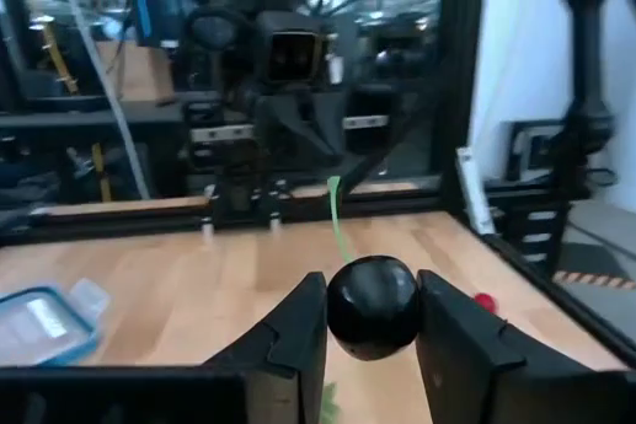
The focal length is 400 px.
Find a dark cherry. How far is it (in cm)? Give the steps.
Location: (372, 290)
Edges: (370, 256), (376, 359)
Size in pixels = √((376 − 370)² + (359 − 256)²) = 103 px
Actual size ≈ 2.4 cm
Distance = focal length × actual size / size in pixels = 400 × 2.4 / 103 = 9.3 cm
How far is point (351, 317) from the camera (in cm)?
9.1
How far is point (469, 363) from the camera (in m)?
0.067
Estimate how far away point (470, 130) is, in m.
0.666
